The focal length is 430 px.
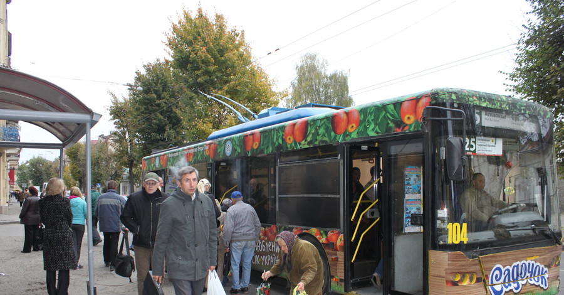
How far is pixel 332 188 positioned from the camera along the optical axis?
631 cm

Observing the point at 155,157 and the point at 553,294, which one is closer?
the point at 553,294

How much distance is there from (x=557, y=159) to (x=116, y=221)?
557 inches

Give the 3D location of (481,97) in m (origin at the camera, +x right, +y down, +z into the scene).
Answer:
(2.34, -0.58, 5.08)

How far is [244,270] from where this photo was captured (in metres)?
7.23

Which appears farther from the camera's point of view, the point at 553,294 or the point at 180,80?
the point at 180,80

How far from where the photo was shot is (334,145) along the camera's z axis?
6.36 m

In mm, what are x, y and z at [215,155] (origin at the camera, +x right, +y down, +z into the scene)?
(-1515, 180, 9945)

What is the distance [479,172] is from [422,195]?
0.67 metres

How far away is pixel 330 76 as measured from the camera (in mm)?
39938

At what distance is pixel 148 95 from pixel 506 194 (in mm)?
27000

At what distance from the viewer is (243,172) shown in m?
8.82

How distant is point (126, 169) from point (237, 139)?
4873cm

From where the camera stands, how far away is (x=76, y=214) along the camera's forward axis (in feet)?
29.5

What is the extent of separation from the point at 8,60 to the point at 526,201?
4045 centimetres

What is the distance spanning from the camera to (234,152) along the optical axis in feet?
30.1

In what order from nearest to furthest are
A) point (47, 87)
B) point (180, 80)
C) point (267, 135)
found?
point (47, 87) → point (267, 135) → point (180, 80)

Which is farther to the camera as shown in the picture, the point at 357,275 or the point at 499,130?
the point at 357,275

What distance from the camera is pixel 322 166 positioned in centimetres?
655

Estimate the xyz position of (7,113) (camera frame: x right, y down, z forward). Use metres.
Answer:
(-3.17, -0.39, 5.02)

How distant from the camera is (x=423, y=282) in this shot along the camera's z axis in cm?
482

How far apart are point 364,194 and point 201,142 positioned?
6.29 metres

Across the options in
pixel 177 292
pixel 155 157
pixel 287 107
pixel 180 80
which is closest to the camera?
pixel 177 292
